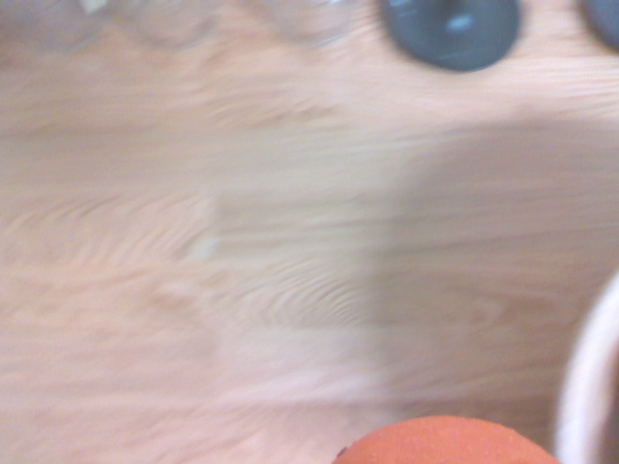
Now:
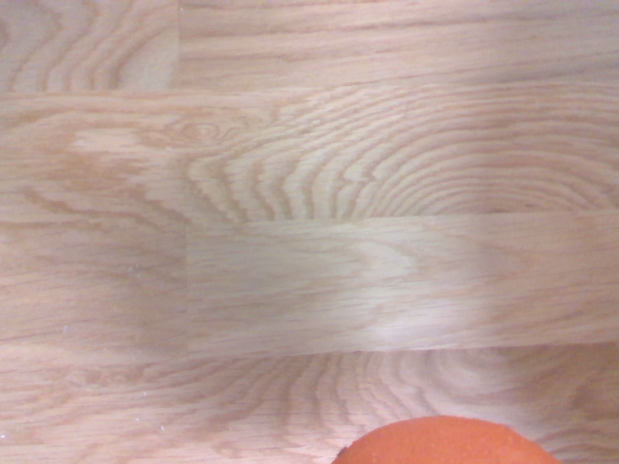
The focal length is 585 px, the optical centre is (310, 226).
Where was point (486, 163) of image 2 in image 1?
[384, 296]
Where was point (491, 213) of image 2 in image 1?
[388, 323]
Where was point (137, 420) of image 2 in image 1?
[190, 439]
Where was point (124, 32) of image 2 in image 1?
[193, 226]
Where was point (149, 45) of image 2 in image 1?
[205, 233]
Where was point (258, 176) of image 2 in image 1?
[260, 302]
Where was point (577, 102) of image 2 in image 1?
[434, 263]
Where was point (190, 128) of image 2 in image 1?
[225, 276]
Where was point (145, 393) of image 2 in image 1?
[195, 424]
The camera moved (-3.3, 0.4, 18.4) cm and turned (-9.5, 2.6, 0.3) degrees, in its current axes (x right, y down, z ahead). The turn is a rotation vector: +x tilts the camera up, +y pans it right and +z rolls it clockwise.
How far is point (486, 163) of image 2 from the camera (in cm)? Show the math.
Same point in image 1: (384, 296)
Lens distortion: small
With the camera's turn undone = (384, 296) rotated by (9.5, -2.6, -0.3) degrees = (357, 198)
Parallax in x = 357 - 486 = -129 px
Pixels from centre = 357 - 310 = 47 px
Depth = (focal length * move right - pixels from centre * move ahead) / parallax = (585 * (-3.3) - 47 * 18.4) / (-129) = (-1930.5 - 864.8) / (-129) = -2795.3 / (-129) = 21.7 cm
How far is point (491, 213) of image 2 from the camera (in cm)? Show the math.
Same point in image 1: (388, 323)
Lens distortion: small
With the camera's turn undone = (388, 323) rotated by (9.5, -2.6, -0.3) degrees = (360, 225)
Parallax in x = 360 - 491 = -131 px
Pixels from centre = 360 - 310 = 50 px
Depth = (focal length * move right - pixels from centre * move ahead) / parallax = (585 * (-3.3) - 50 * 18.4) / (-131) = (-1930.5 - 920) / (-131) = -2850.5 / (-131) = 21.8 cm
